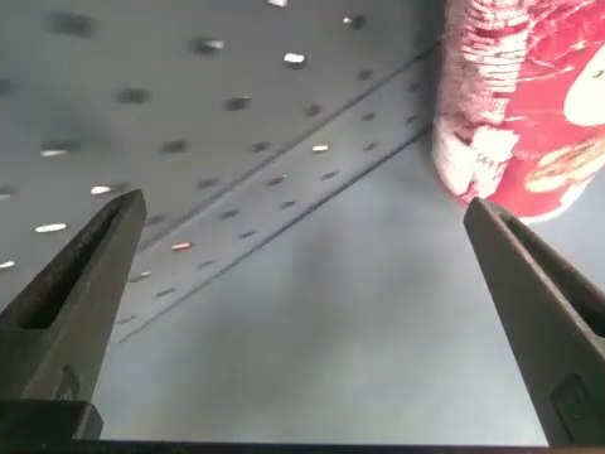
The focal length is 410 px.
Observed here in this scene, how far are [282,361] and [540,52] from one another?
15.8 centimetres

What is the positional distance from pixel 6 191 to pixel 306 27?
10.7 centimetres

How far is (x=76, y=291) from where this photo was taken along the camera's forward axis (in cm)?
8.3

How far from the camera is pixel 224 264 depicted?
21.7 cm

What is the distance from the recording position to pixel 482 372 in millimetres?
184

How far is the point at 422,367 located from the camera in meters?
0.188

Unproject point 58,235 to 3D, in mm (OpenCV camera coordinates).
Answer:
(-86, 3, 140)

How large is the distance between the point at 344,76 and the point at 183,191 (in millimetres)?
78

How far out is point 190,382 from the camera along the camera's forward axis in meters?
0.202

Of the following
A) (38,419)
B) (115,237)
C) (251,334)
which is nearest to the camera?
(38,419)

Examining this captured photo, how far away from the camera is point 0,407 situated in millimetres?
58

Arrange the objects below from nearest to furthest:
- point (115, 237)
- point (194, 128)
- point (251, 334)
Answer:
point (115, 237), point (194, 128), point (251, 334)

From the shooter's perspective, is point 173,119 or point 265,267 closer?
point 173,119

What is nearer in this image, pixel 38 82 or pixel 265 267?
pixel 38 82

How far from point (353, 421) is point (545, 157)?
133mm

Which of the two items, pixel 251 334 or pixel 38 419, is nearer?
pixel 38 419

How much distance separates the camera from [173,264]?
19.2cm

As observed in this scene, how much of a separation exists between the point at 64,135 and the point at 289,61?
3.03 inches

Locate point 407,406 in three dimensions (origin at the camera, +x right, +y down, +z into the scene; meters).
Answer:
(0.046, 0.078, 0.183)

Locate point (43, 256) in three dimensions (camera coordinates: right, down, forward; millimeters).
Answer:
(-94, 11, 143)

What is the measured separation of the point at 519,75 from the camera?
12.9 centimetres

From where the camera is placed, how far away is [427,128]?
9.04 inches

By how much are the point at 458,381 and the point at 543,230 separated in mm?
85
